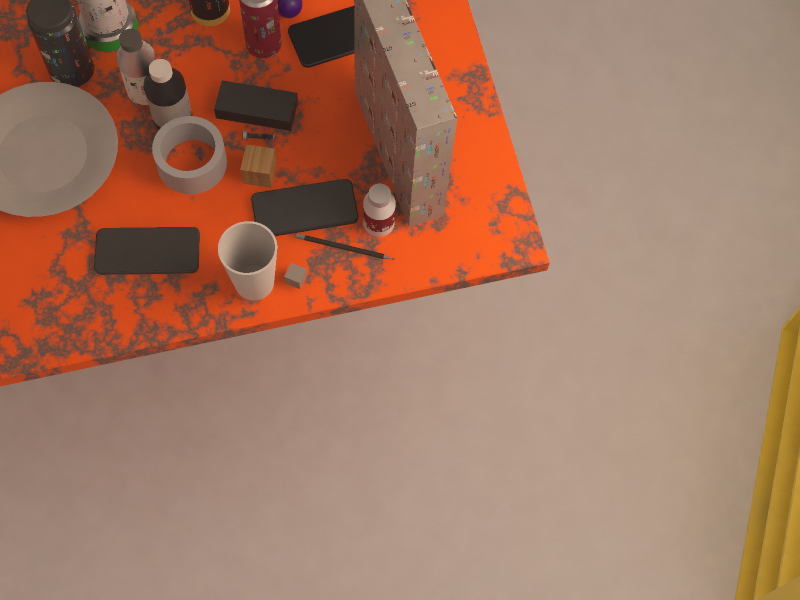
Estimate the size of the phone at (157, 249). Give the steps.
True span ≈ 14.2 cm
Edge pixels: (95, 251), (199, 249)
Apparent span = √((199 − 95)² + (251 − 249)²) = 104 px
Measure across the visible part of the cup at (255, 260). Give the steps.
True span ≈ 7.6 cm
Edge pixels: (221, 260), (275, 260)
Apparent span = 275 − 221 = 54 px
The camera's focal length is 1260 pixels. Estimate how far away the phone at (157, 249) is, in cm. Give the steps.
Distance from the camera = focal length × true span / apparent span = 1260 × 14.2 / 104 = 172.0 cm
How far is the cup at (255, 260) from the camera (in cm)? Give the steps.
Distance from the camera = focal length × true span / apparent span = 1260 × 7.6 / 54 = 177.3 cm
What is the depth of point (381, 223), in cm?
172.0
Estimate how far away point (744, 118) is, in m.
2.737
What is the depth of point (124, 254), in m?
1.728
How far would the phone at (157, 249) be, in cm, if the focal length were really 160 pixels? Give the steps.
Distance from the camera = focal length × true span / apparent span = 160 × 14.2 / 104 = 21.8 cm
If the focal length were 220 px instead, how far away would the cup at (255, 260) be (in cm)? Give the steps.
Distance from the camera = focal length × true span / apparent span = 220 × 7.6 / 54 = 31.0 cm
